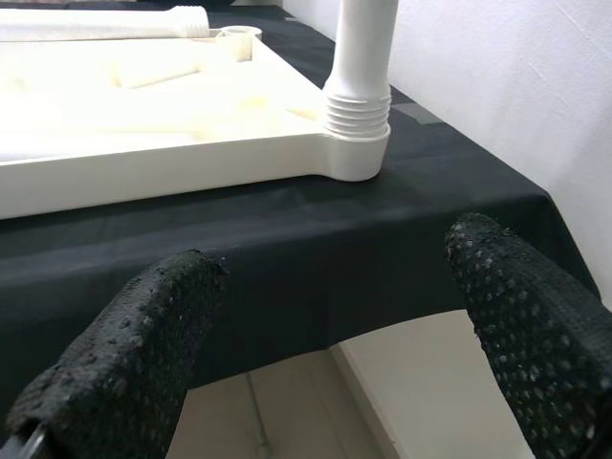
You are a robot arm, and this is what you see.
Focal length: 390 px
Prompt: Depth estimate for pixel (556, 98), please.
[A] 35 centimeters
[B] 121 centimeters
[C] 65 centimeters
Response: A

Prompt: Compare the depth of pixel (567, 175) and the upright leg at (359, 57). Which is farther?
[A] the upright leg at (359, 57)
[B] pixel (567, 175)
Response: B

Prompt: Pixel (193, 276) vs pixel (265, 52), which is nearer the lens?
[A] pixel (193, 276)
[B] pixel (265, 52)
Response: A

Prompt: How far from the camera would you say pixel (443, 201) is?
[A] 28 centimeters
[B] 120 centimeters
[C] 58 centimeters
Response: A

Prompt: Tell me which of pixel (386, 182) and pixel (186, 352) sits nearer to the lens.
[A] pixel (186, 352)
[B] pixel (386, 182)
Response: A

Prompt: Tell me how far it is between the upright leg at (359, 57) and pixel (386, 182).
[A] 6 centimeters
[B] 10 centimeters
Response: B

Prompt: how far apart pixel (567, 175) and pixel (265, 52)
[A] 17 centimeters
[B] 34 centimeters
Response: B

